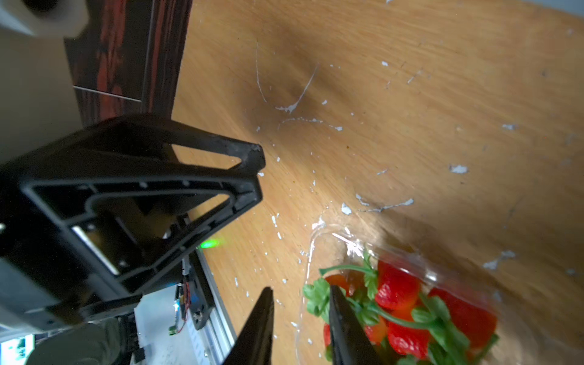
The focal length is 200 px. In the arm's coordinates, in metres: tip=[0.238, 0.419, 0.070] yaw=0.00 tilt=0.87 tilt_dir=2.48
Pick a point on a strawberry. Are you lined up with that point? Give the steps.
Strawberry: at (475, 322)
Going straight down, the gripper lands at: (353, 264)
Gap right in the picture ≈ 0.062 m
Gap up in the picture ≈ -0.007 m
Picture right, in the arm's axes = (cos(yaw), sin(yaw)) = (cos(0.00), sin(0.00)) = (1.000, 0.000)
Picture up, in the arm's axes = (-sin(yaw), cos(yaw)) = (0.000, 1.000)
Move = gap right × picture right + gap up × picture up = 0.062 × (1.000, 0.000) + (-0.007) × (0.000, 1.000) = (0.062, -0.007) m
Target = tip + move = (0.238, 0.419) + (0.062, -0.007) = (0.300, 0.412) m
Length of the move = √(0.062² + (-0.007)²) = 0.062 m
Lined up (within 0.02 m)? 0.062 ≥ 0.02, so no
